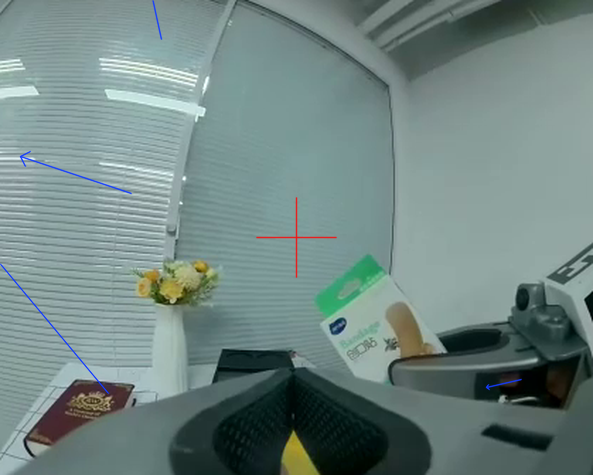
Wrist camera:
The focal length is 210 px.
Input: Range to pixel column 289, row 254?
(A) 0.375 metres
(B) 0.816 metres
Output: B
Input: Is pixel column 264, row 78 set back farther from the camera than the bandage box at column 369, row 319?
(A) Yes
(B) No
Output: A
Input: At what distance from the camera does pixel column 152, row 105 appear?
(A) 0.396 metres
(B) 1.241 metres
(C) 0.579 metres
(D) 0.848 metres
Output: C
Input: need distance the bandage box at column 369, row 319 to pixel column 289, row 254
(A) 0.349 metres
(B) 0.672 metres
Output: B
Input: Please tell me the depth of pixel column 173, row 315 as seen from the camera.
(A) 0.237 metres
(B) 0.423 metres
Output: B
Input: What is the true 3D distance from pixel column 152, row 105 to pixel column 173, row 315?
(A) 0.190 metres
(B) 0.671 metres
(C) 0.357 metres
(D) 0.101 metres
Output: B
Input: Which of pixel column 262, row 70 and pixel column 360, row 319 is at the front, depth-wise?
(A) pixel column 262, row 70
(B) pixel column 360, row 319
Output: B
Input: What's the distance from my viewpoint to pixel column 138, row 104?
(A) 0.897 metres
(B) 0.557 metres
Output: B
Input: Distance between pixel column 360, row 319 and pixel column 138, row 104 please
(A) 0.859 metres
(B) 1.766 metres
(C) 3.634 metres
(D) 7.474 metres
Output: A
